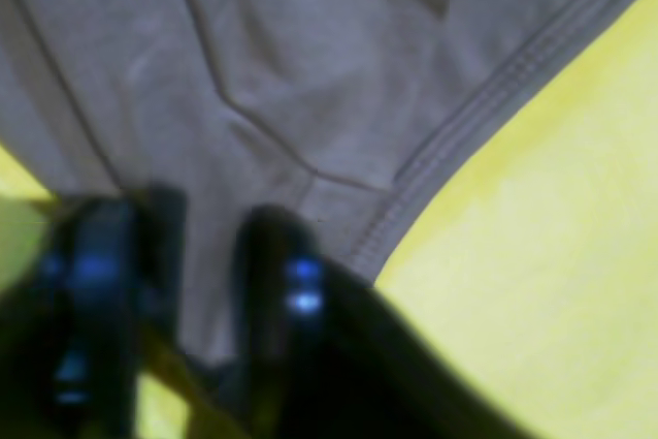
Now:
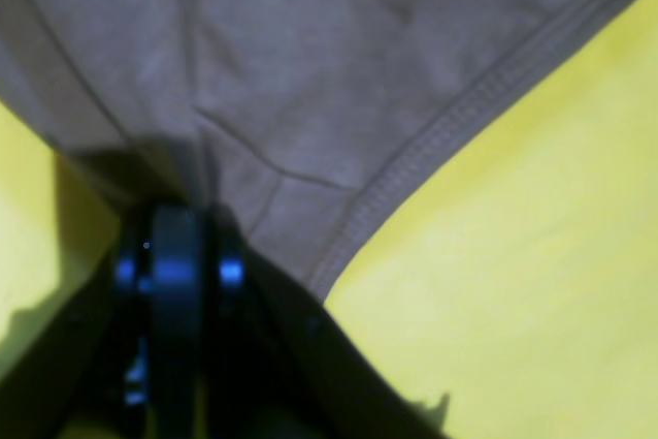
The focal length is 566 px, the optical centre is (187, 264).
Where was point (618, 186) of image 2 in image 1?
[623, 186]
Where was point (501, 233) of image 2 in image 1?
[512, 239]
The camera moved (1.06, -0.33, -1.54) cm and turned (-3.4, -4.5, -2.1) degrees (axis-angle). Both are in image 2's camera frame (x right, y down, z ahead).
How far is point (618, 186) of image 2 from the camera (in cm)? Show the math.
Match in image 1: (623, 186)
Lens distortion: small
Without the rotation = (623, 186) rotated by (3.4, 4.5, 2.1) degrees = (707, 163)
Shift in x = 707 - 618 = 89 px
Pixels from centre = 707 - 187 = 520 px
Depth = (focal length * move right - pixels from centre * move ahead) / shift = (566 * 1.06 - 520 * (-1.54)) / 89 = (599.96 - (-800.8)) / 89 = 1400.76 / 89 = 15.7 cm
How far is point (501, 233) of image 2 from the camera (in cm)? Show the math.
Match in image 1: (512, 239)
Lens distortion: small
Without the rotation = (512, 239) rotated by (3.4, 4.5, 2.1) degrees = (577, 217)
Shift in x = 577 - 501 = 76 px
Pixels from centre = 577 - 187 = 390 px
Depth = (focal length * move right - pixels from centre * move ahead) / shift = (566 * 1.06 - 390 * (-1.54)) / 76 = (599.96 - (-600.6)) / 76 = 1200.56 / 76 = 15.8 cm
